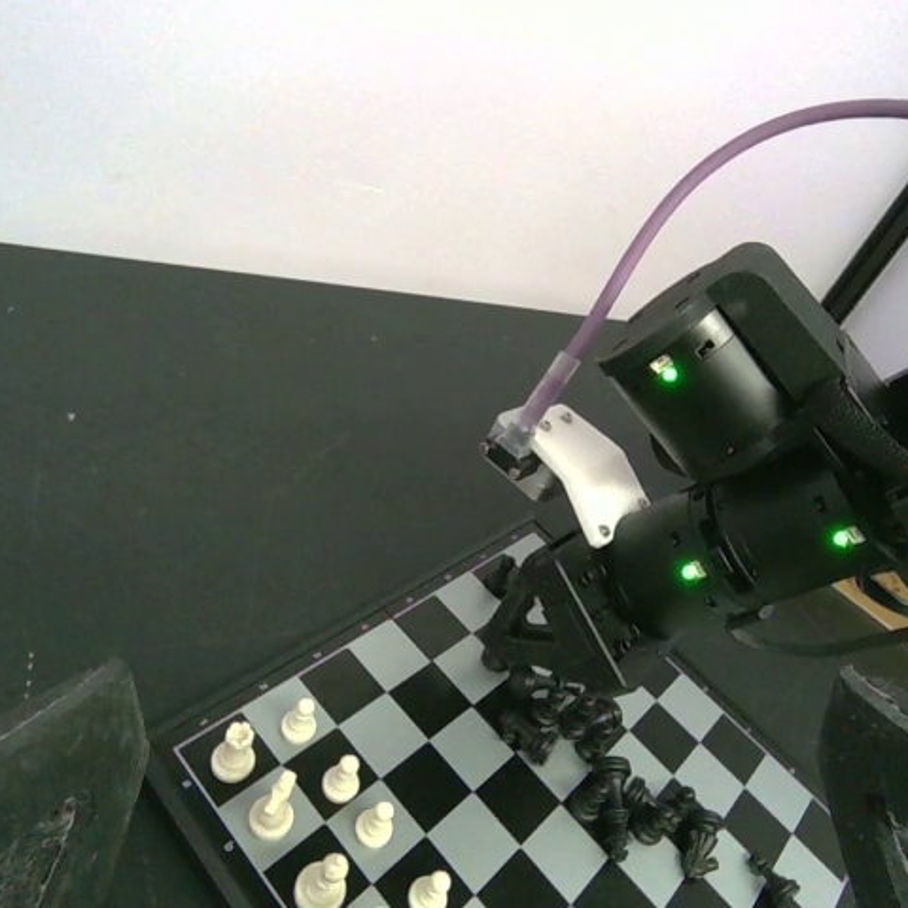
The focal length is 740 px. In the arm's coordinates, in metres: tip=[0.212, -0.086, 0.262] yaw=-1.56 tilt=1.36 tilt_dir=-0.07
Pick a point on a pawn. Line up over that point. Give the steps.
Pawn: at (339, 784)
Going straight down, the gripper lands: below the image
Gap right in the image ~ 0.016 m
Gap up in the image ~ 0.107 m
Image right, in the arm's axes = (cos(yaw), sin(yaw)) = (cos(-1.56), sin(-1.56)) = (0.011, -1.000)
Image up, in the arm's axes = (-sin(yaw), cos(yaw)) = (1.000, 0.011)
Move = gap right * image right + gap up * image up = 0.016 * (0.011, -1.000) + 0.107 * (1.000, 0.011) = (0.107, -0.015) m
Goal = tip + move = (0.212, -0.086) + (0.107, -0.015) = (0.319, -0.101) m
Length of the move = sqrt(0.107**2 + (-0.015)**2) = 0.108 m
Lined up to begin with (within 0.02 m)? 0.108 >= 0.02, so no
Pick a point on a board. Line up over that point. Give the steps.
Board: at (403, 689)
Going straight down, the gripper lands: below the image
Gap right in the image ~ 0.041 m
Gap up in the image ~ 0.165 m
Image right, in the arm's axes = (cos(yaw), sin(yaw)) = (cos(-1.56), sin(-1.56)) = (0.011, -1.000)
Image up, in the arm's axes = (-sin(yaw), cos(yaw)) = (1.000, 0.011)
Move = gap right * image right + gap up * image up = 0.041 * (0.011, -1.000) + 0.165 * (1.000, 0.011) = (0.165, -0.039) m
Goal = tip + move = (0.212, -0.086) + (0.165, -0.039) = (0.377, -0.125) m
Length of the move = sqrt(0.165**2 + (-0.039)**2) = 0.170 m
Lined up to begin with (within 0.02 m)? 0.170 >= 0.02, so no
